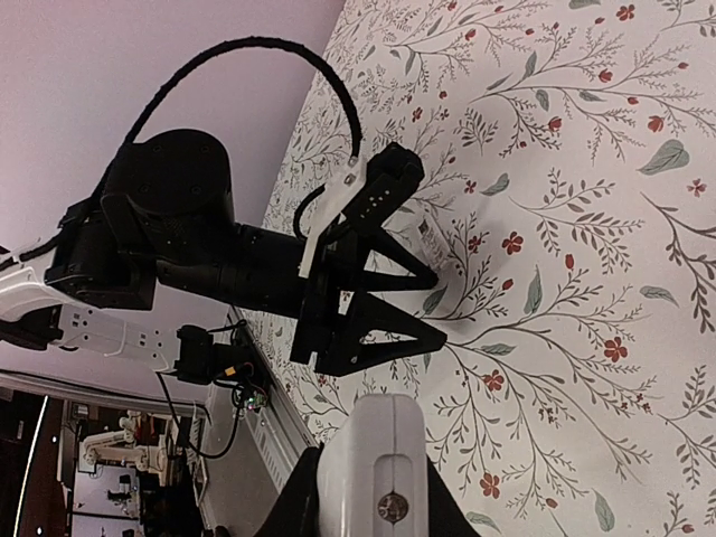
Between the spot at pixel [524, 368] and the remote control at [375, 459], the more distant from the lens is the spot at pixel [524, 368].
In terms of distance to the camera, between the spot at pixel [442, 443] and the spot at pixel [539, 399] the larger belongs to the spot at pixel [442, 443].
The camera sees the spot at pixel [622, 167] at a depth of 19.0cm.
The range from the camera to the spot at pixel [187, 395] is 82.6cm.
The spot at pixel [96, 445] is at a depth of 106.0cm.
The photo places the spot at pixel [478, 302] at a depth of 26.9cm.
